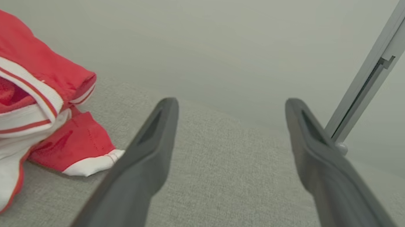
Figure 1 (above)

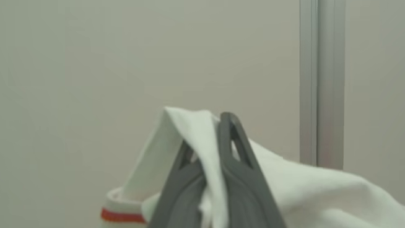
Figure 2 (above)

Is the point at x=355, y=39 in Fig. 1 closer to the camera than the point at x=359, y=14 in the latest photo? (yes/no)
No
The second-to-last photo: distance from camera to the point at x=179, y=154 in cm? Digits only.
33.9
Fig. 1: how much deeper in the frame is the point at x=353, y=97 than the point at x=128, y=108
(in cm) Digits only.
27.5
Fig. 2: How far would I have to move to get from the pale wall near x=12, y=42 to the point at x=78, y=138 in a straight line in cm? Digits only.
13.3
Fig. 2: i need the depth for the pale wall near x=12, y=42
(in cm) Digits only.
35.5
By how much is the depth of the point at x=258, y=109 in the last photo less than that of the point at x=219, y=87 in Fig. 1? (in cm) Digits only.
33.5
